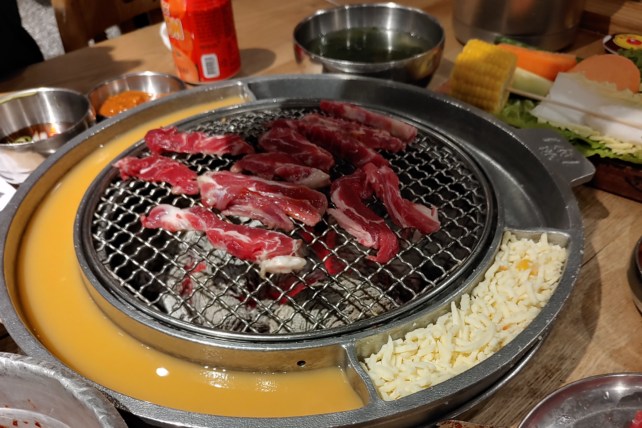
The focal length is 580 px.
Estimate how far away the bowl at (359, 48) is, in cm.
53.8
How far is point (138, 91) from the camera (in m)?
0.491
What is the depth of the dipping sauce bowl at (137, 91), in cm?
50.7
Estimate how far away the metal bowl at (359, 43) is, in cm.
53.8
